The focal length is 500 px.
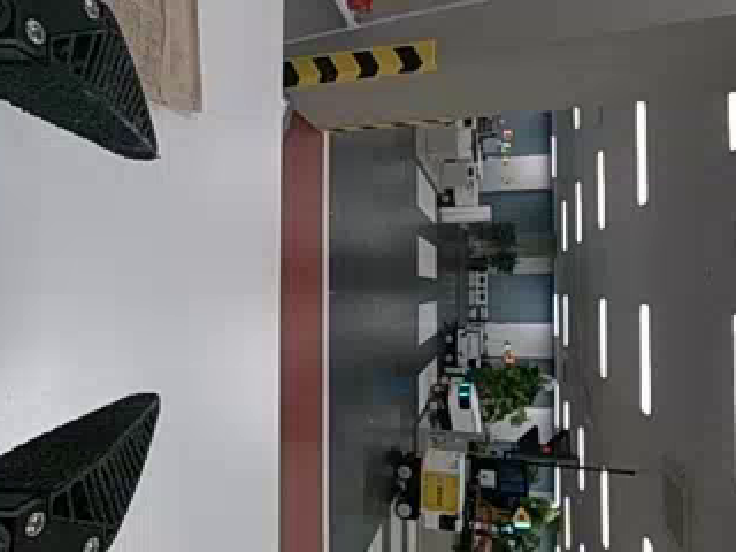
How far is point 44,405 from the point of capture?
0.949 ft

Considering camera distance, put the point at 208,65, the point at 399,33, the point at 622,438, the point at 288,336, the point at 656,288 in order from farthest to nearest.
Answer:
the point at 622,438, the point at 656,288, the point at 288,336, the point at 399,33, the point at 208,65

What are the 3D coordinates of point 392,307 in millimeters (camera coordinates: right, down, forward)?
(248, 325, 5253)

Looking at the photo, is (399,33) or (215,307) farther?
(399,33)

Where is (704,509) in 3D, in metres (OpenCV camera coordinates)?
(2.804, 1.947, 4.221)

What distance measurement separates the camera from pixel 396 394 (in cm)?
534.0

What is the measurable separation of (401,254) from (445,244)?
14.327 feet

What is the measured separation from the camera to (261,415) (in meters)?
0.540

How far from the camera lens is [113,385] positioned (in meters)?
0.339

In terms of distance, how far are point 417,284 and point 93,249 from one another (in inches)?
254.92

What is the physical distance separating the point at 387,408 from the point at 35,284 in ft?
15.906

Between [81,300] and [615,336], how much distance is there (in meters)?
8.105

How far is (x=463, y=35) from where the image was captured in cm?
205.9

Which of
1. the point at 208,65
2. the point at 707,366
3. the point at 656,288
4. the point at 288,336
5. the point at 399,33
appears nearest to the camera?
the point at 208,65

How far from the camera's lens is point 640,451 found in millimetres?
6125

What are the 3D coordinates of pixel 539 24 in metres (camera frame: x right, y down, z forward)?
(0.676, -0.996, 1.979)

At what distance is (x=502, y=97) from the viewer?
99.26 inches

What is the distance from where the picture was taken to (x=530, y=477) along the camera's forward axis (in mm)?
12679

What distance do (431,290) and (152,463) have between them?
770.7 centimetres

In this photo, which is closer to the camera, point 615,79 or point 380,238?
point 615,79

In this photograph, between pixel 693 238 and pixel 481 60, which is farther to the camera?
pixel 693 238

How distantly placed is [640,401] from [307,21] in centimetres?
593.2

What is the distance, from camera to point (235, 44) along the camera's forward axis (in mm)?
494
